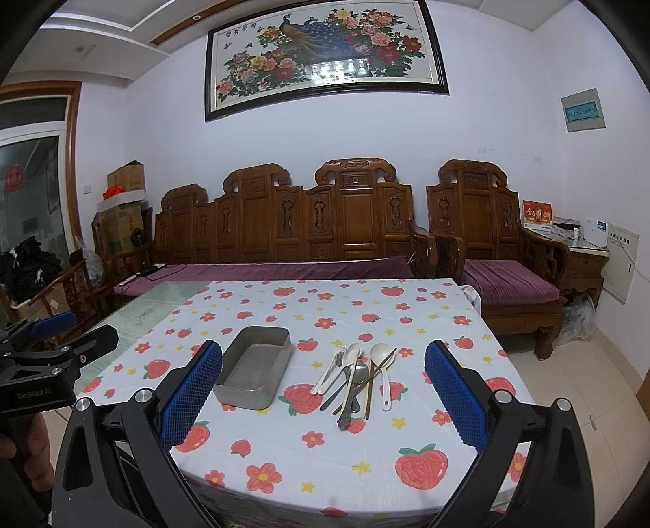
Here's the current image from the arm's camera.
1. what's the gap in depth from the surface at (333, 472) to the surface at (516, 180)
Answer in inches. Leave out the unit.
39.3
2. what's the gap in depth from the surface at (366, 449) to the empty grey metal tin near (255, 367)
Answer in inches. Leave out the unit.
7.9
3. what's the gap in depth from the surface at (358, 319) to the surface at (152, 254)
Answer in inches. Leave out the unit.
47.1
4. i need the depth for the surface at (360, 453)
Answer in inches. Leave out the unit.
12.0
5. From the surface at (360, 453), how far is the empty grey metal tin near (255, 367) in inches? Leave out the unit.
11.7
